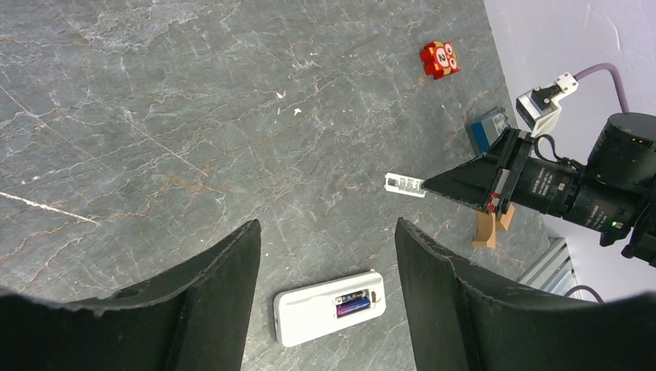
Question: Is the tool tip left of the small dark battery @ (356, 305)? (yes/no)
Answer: yes

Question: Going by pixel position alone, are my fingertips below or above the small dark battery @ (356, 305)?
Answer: Above.

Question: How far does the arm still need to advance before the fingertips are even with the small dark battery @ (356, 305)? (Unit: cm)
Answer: Roughly 4.8 cm.

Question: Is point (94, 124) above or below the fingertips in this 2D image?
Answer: Above.

